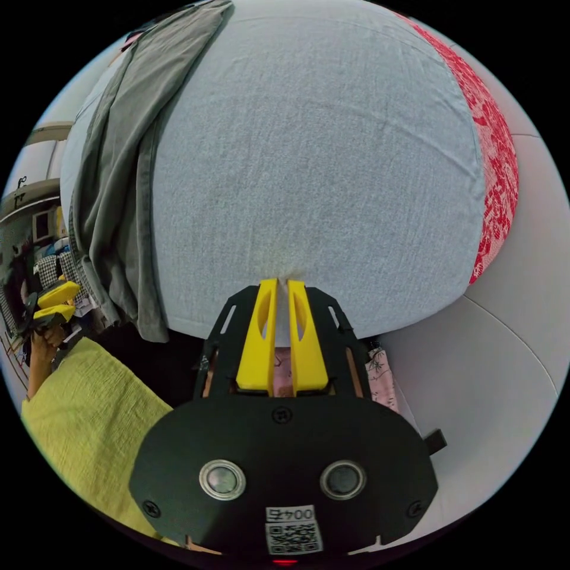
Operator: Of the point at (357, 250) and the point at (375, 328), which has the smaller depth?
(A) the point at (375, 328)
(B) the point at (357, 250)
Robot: B
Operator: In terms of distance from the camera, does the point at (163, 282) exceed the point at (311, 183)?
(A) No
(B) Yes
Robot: B
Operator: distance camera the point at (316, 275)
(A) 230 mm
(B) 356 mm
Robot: A
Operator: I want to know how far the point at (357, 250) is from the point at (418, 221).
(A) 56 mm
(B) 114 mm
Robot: B
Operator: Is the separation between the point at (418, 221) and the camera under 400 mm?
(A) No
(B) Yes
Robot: B
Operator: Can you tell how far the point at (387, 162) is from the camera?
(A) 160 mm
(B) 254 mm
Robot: A
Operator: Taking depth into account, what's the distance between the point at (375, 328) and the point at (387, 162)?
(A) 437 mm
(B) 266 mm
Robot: B
